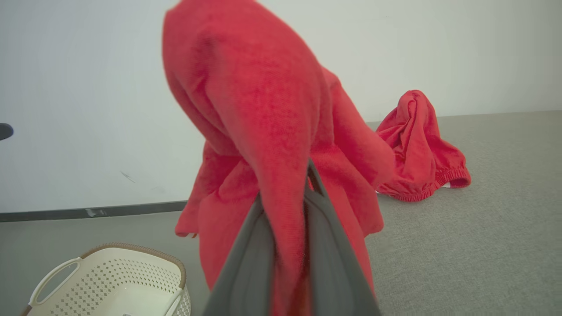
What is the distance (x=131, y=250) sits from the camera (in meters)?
0.479

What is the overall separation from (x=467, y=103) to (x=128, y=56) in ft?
3.004

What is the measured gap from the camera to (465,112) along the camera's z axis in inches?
24.52

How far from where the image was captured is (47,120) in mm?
575

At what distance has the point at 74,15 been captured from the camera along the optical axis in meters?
0.444

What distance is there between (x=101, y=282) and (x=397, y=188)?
2.248 ft

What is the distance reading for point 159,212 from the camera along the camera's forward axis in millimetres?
775

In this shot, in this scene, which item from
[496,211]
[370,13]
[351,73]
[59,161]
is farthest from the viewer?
[59,161]

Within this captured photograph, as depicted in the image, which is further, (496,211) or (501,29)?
(501,29)

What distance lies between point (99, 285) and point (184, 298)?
0.265 meters

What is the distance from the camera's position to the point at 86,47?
48.6 centimetres

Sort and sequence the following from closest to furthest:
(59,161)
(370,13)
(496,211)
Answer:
(496,211), (370,13), (59,161)

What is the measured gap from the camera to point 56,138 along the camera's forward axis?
60.5 centimetres

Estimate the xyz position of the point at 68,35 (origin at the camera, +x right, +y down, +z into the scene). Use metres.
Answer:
(-0.486, -0.278, 0.467)

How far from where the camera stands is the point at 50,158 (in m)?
0.637

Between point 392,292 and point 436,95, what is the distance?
585 mm

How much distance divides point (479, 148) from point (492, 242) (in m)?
0.225

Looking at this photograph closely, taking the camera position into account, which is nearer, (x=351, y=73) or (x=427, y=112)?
(x=427, y=112)

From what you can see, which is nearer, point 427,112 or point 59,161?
point 427,112

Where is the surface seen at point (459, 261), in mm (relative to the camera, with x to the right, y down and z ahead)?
(185, 109, 217)

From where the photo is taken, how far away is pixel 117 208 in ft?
2.486

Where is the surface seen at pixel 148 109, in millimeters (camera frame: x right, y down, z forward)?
(-357, -128, 581)

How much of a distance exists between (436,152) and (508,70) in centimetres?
54.4
